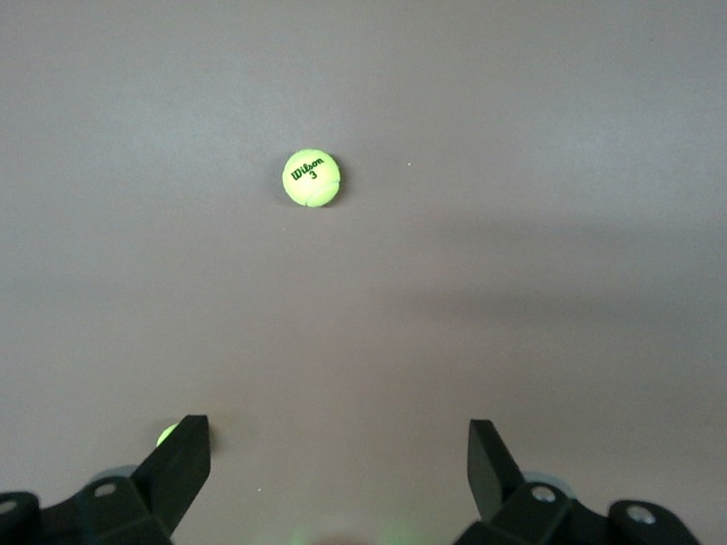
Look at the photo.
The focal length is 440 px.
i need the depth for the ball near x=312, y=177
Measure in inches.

It's about 20.1 in away.

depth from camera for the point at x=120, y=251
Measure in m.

About 0.593 m from the camera.

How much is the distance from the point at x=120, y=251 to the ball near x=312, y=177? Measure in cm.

I get 29.4 cm.

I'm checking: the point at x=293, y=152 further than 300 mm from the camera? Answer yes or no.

Yes.

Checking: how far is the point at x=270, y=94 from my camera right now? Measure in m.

The camera is 0.548 m from the point at x=270, y=94.

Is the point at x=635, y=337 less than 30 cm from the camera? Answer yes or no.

No.

